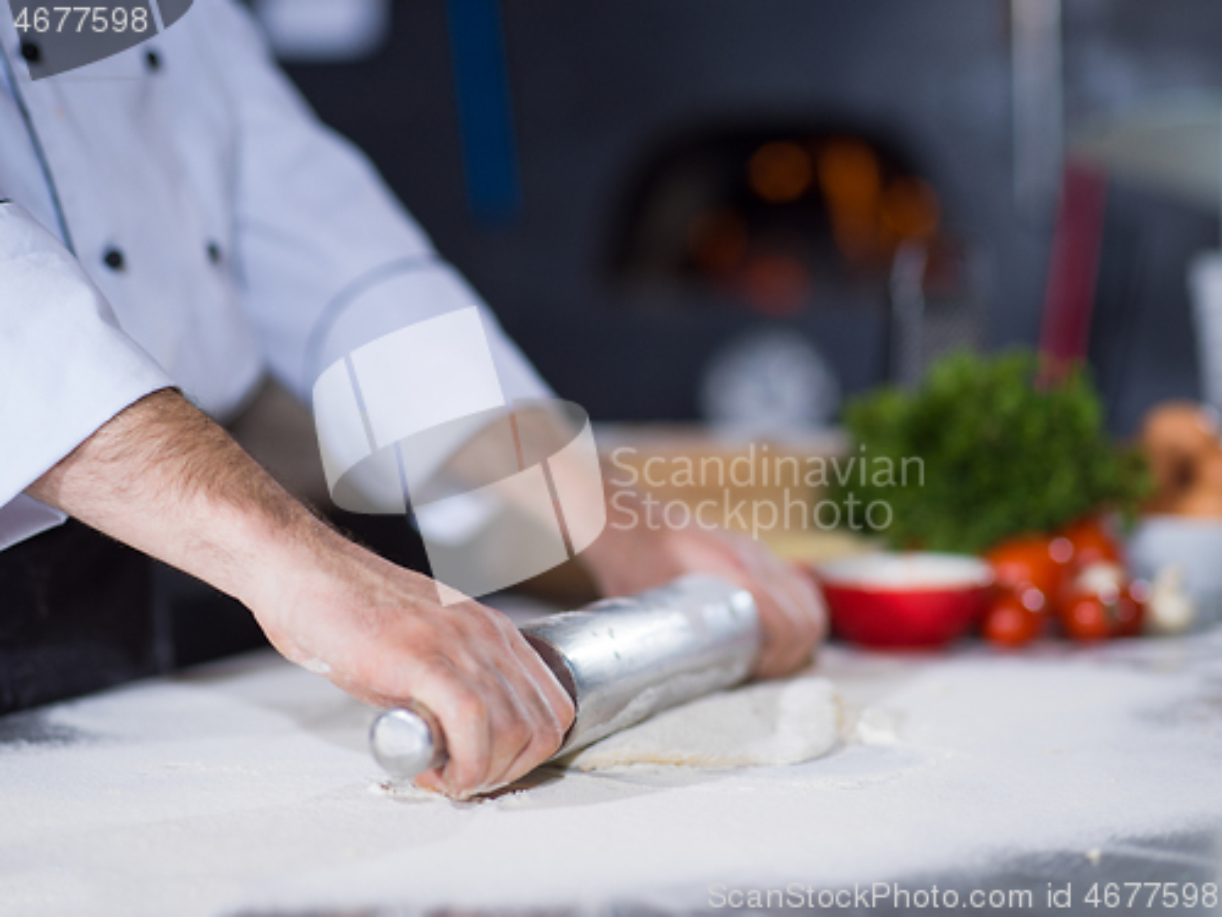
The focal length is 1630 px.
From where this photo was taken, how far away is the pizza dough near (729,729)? 1.001 metres
